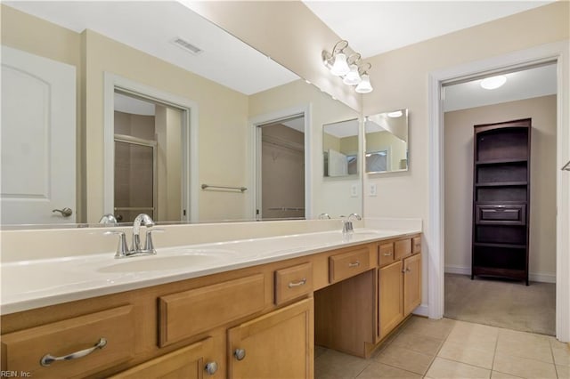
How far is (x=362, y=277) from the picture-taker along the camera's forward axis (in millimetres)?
1905

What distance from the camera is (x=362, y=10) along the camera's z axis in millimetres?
2273

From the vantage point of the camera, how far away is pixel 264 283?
109cm

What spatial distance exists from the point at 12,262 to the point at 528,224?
475cm

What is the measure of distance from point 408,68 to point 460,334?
2.22m

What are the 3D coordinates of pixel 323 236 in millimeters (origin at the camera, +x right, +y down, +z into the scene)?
(267, 322, 2143)

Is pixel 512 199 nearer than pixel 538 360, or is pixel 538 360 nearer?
pixel 538 360

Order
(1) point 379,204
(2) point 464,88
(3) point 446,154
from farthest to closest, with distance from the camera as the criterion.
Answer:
(3) point 446,154, (2) point 464,88, (1) point 379,204

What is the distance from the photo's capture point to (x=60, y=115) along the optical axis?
3.53ft

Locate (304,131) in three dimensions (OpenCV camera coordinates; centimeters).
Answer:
(14, -43, 228)

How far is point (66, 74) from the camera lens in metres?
1.10

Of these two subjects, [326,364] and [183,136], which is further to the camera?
[326,364]

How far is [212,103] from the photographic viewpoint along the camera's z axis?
5.39 feet

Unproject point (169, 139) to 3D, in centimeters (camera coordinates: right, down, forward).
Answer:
(-52, -23, 141)

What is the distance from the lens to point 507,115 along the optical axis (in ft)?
13.5

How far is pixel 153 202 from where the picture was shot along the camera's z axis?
133cm

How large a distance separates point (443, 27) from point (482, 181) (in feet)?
8.18

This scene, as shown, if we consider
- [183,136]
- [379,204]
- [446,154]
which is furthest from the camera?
[446,154]

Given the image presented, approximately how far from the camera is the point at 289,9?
2.14m

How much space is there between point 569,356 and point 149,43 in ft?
9.69

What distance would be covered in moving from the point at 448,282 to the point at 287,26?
350 centimetres

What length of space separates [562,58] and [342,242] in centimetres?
212

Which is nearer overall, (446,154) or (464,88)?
(464,88)
